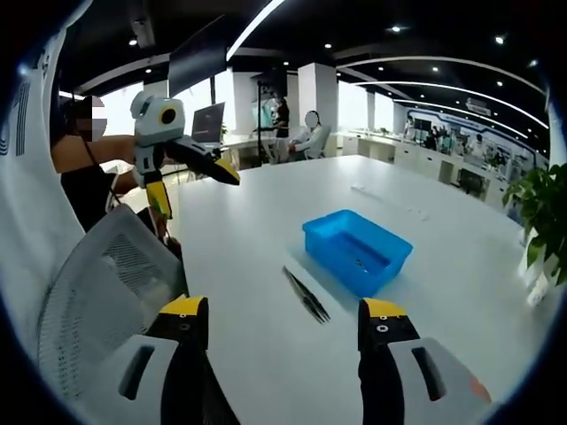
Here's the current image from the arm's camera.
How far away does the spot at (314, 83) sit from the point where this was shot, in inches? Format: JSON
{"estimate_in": 135.6}
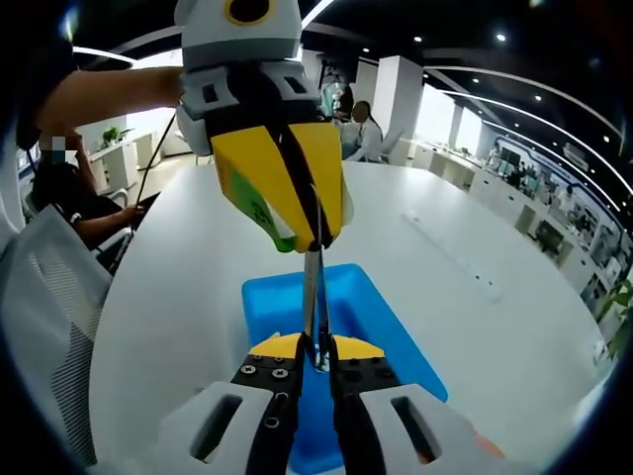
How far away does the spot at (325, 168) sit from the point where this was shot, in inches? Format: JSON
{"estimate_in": 3.0}
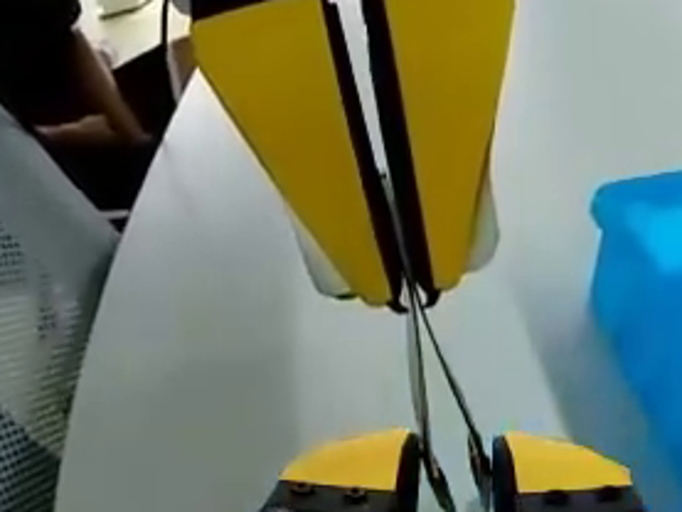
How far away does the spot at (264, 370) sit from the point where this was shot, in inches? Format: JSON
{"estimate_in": 7.9}
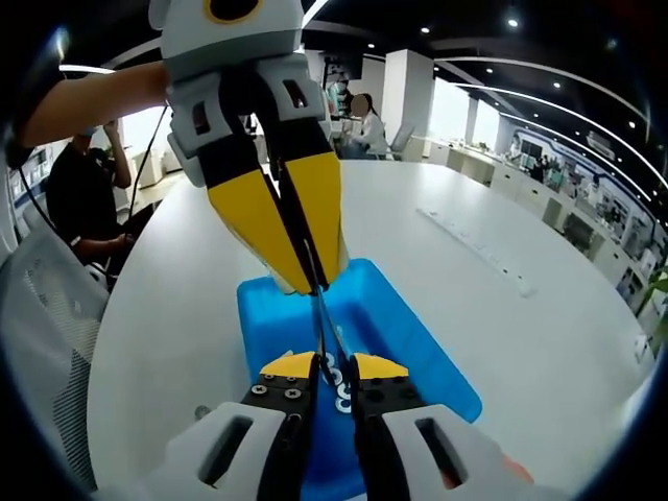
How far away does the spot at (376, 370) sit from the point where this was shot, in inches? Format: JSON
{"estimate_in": 3.4}
